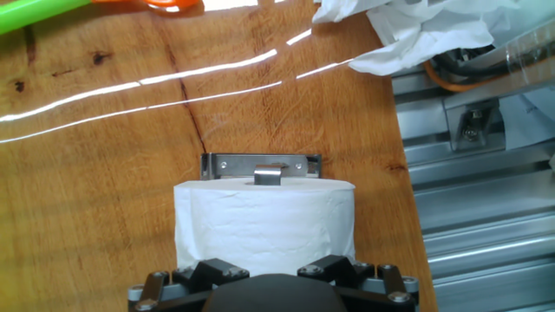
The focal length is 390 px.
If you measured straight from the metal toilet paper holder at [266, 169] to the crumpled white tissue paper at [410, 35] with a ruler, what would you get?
roughly 0.162m

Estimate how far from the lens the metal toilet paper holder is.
roughly 0.265m

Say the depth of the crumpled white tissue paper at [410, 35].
roughly 0.314m

